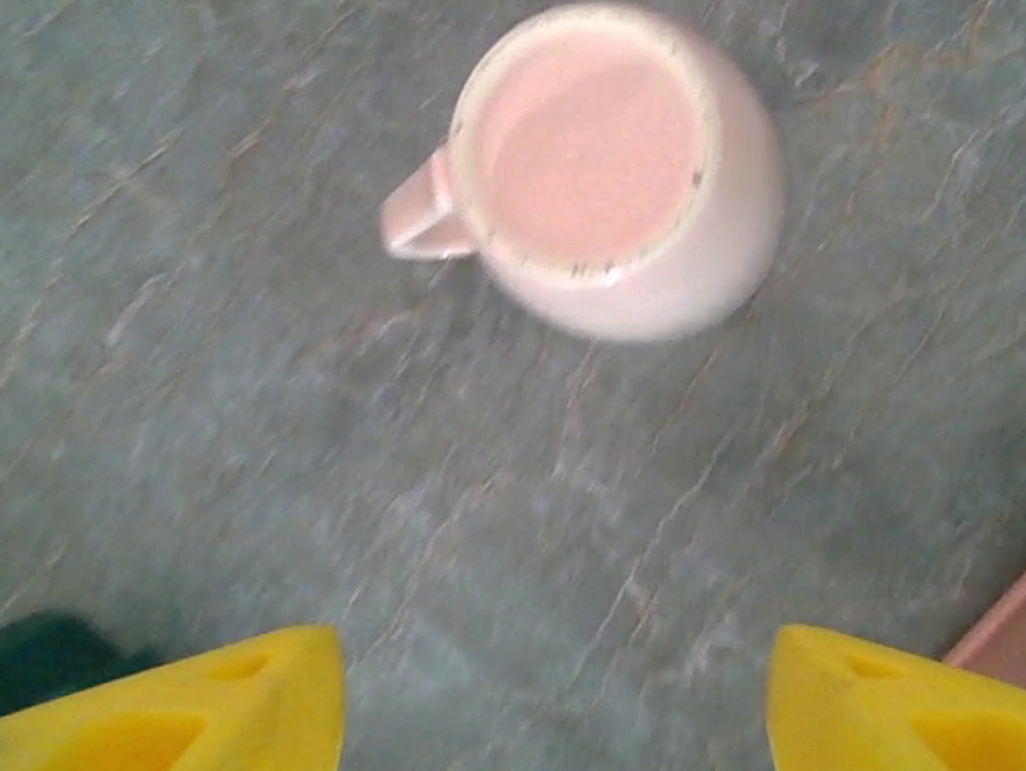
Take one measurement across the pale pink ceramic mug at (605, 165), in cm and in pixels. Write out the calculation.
True size ≈ 6.2 cm
Edge pixels: (542, 315), (667, 21)
Apparent size = √((667 - 542)² + (315 - 21)²) = 319 px
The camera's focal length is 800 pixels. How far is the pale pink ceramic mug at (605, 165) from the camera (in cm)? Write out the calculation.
Distance from the camera = focal length × true size / apparent size = 800 × 6.2 / 319 = 15.5 cm
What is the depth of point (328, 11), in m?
0.276
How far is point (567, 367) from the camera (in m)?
0.261
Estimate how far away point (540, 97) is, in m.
0.153
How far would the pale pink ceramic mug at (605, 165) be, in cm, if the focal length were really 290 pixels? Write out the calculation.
Distance from the camera = focal length × true size / apparent size = 290 × 6.2 / 319 = 5.6 cm
